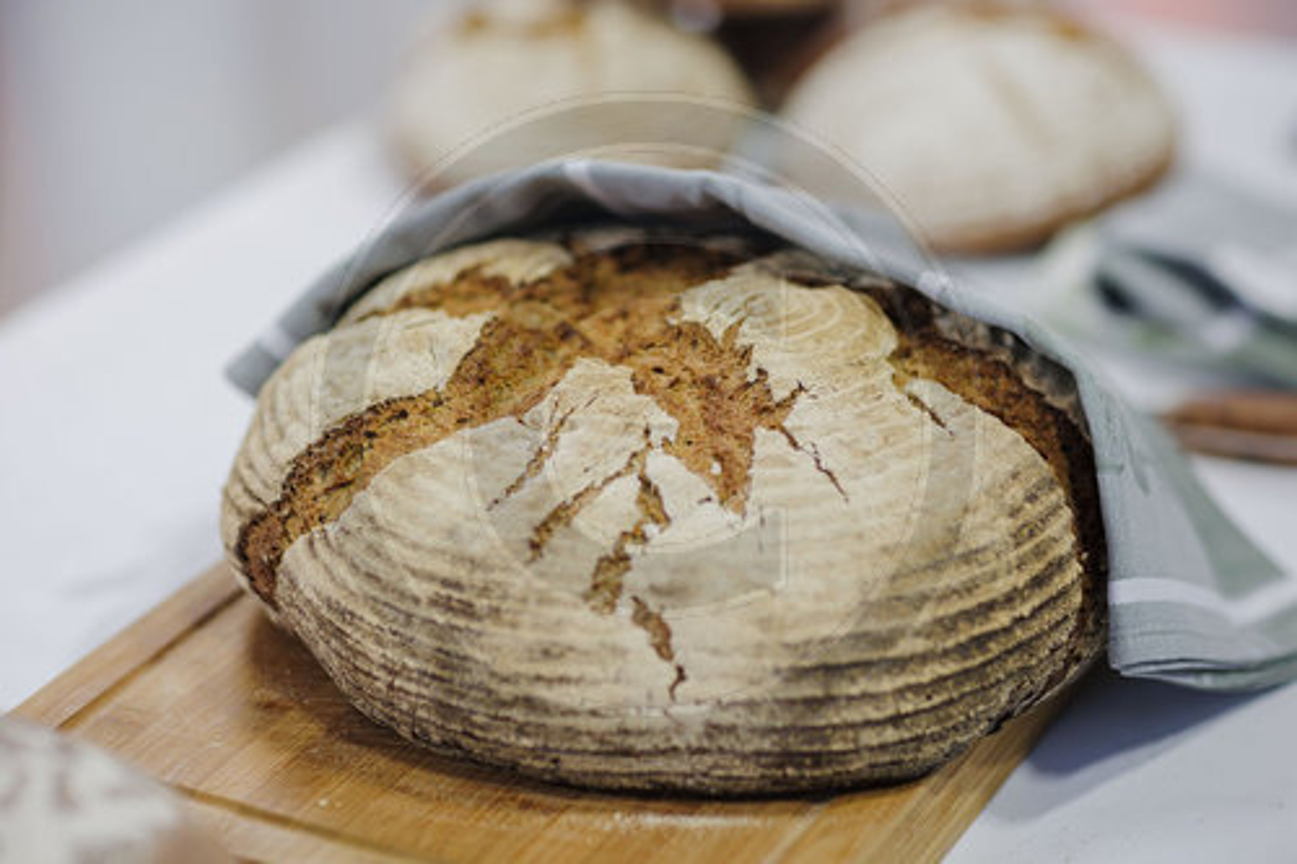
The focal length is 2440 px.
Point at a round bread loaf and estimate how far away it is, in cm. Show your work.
Position in the image: (675, 517)
Endpoints: (232, 478), (1095, 556)
Size in the image = √((1095 − 232)² + (556 − 478)²) = 867 px
True size ≈ 24.0 cm
Distance from the camera = focal length × true size / size in the image = 2440 × 24.0 / 867 = 67.5 cm
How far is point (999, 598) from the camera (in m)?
0.674
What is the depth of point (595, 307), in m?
0.743
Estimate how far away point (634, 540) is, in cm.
65.4
